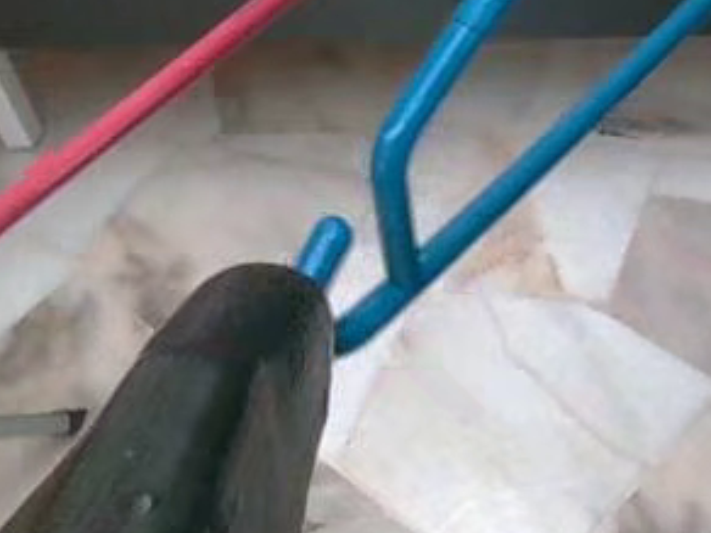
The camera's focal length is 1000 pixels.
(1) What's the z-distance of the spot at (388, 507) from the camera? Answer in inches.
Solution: That's 35.5 inches.
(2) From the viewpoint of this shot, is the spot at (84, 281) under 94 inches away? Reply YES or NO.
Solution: YES
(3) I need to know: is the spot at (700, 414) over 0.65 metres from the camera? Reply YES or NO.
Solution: YES
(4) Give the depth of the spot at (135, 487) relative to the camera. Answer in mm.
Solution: That's 66 millimetres.
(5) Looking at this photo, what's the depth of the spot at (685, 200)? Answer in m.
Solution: 1.098 metres, roughly.
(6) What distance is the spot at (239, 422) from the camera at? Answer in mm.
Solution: It's 72 millimetres away.
